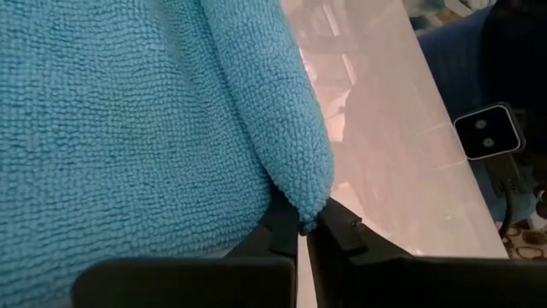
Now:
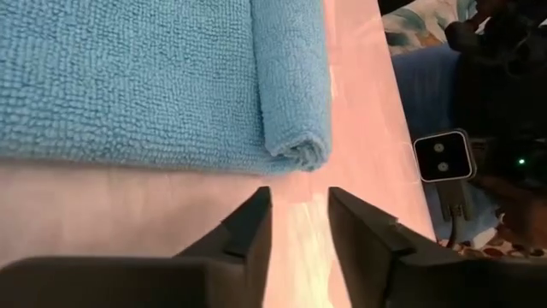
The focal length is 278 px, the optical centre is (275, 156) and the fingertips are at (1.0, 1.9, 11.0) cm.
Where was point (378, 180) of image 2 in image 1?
[420, 166]
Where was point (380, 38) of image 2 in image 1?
[404, 23]
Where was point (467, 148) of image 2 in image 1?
[511, 120]
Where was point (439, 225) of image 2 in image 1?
[492, 205]
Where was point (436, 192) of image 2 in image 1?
[484, 168]
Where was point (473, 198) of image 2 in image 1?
[520, 173]
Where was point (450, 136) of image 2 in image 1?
[492, 111]
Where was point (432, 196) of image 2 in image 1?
[480, 173]
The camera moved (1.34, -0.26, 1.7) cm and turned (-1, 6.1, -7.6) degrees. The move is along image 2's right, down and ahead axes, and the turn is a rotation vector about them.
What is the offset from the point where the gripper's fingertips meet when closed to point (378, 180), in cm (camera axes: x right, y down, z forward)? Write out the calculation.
In image 1: (420, 166)
Lens distortion: small
Corrected for the turn = (420, 166) rotated by (1, -6.1, 7.6) degrees = (382, 177)
Shift in x = 382 - 378 = 4 px, too small to triangulate
Depth by eye ≈ 20.8 cm
Right of the camera = (x - centre x) × depth / focal length = (378 - 275) × 20.8 / 278 = 7.7 cm
Down from the camera = (y - centre y) × depth / focal length = (180 - 156) × 20.8 / 278 = 1.8 cm
From the fingertips = (right, down, depth) - fingertips = (7.7, 1.8, 20.8) - (1.0, 1.9, 11.0) = (6.7, -0.1, 9.8) cm
Between the fingers? no
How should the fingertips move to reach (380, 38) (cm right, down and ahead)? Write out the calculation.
In image 1: (404, 23)
Lens distortion: small
Corrected for the turn = (404, 23) rotated by (1, -6.1, 7.6) degrees = (386, 39)
Shift in x = 386 - 380 = 6 px, too small to triangulate
Depth by eye ≈ 26.3 cm
Right of the camera ≈ 10.0 cm
Down from the camera ≈ -11.3 cm
From the fingertips = (right, down, depth) - fingertips = (10.0, -11.3, 26.3) - (1.0, 1.9, 11.0) = (9.0, -13.2, 15.3) cm
Between the fingers? no
